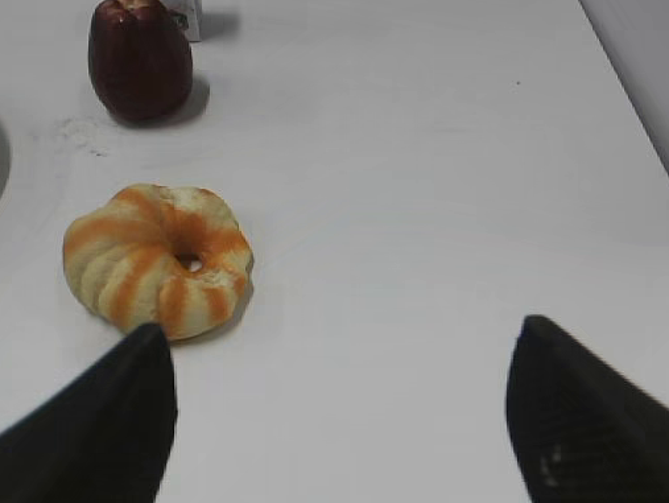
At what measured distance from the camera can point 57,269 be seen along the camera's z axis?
0.395m

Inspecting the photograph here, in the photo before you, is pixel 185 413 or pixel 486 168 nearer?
pixel 185 413

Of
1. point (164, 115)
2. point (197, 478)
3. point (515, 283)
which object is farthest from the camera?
point (164, 115)

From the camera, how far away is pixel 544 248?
1.357ft

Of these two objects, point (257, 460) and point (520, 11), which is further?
point (520, 11)

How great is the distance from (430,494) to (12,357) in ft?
0.763

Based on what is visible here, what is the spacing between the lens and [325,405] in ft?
1.129

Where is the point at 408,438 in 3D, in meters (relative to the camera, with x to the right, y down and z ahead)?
(0.038, 0.096, 0.334)

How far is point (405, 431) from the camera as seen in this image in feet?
1.105

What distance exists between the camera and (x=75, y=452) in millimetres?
82

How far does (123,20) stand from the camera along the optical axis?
42.6 cm

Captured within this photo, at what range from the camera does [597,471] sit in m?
0.086

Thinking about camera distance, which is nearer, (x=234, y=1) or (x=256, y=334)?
(x=256, y=334)

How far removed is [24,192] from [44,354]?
128 millimetres

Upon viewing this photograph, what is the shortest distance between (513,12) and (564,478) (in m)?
0.557

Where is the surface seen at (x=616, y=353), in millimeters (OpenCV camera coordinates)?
(161, 58, 368)

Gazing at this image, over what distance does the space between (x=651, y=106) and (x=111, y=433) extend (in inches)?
20.52

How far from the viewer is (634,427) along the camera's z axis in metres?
0.081

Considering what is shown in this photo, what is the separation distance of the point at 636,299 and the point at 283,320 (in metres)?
0.214

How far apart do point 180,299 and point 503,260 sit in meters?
0.199

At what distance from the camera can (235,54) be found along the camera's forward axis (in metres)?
0.531

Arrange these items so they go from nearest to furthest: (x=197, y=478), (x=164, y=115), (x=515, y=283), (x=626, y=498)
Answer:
(x=626, y=498)
(x=197, y=478)
(x=515, y=283)
(x=164, y=115)

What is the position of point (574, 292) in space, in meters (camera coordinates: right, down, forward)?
(0.147, 0.025, 0.393)
